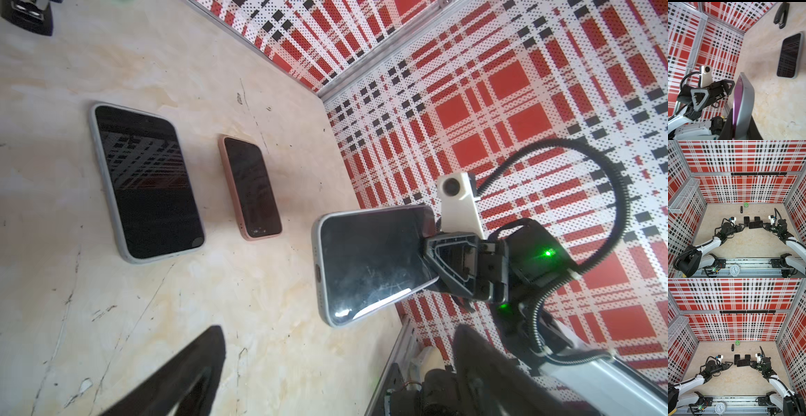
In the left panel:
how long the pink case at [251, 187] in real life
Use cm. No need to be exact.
15 centimeters.
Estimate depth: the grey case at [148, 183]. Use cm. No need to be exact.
23 centimeters.
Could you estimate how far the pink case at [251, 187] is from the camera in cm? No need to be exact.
35 centimeters.
